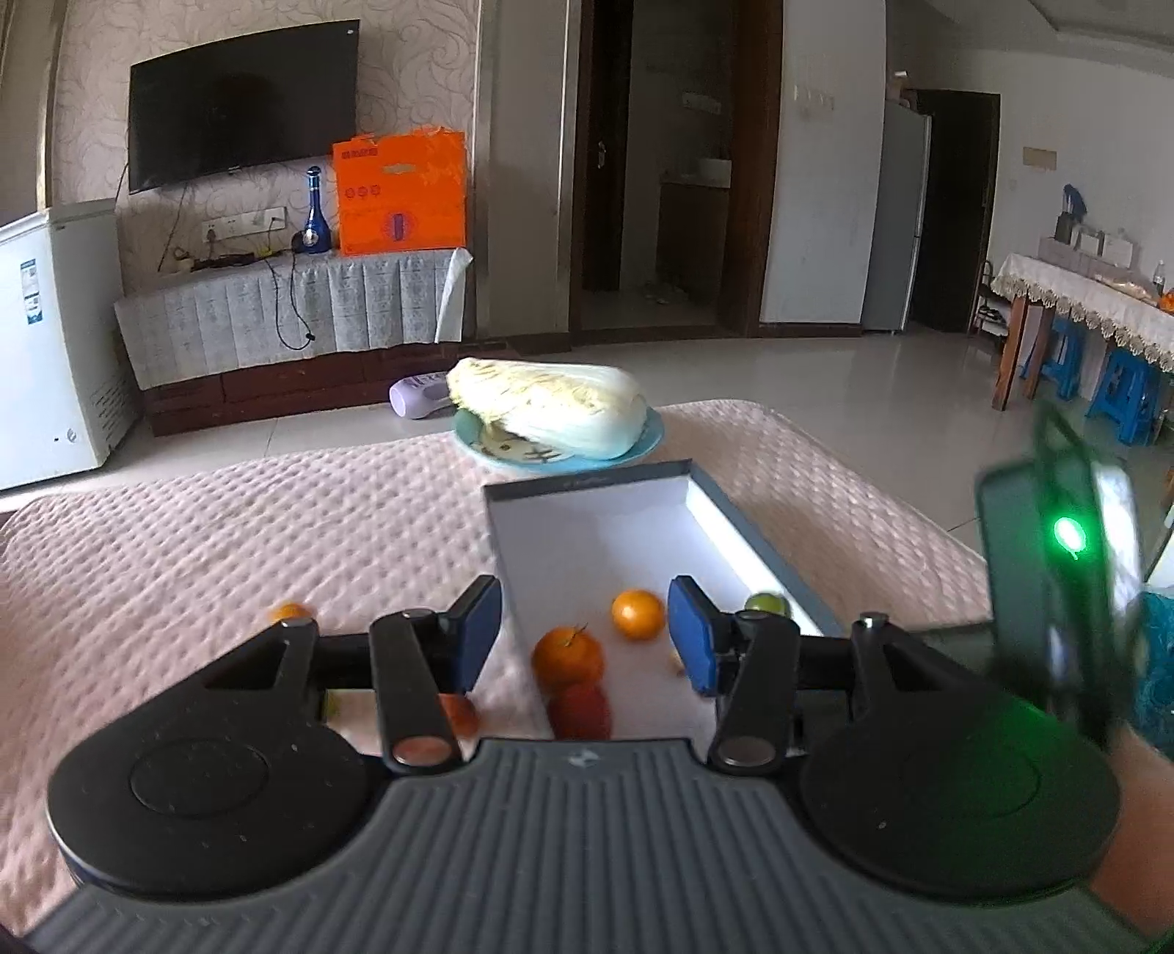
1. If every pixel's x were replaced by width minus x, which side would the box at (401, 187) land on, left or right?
right
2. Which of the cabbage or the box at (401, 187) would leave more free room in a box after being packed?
the cabbage
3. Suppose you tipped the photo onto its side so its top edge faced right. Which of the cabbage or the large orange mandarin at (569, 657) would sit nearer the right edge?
the cabbage
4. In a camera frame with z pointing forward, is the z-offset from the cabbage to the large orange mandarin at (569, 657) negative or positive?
negative
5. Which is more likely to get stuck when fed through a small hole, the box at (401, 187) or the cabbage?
the box
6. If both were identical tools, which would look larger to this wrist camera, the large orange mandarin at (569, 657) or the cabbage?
the large orange mandarin
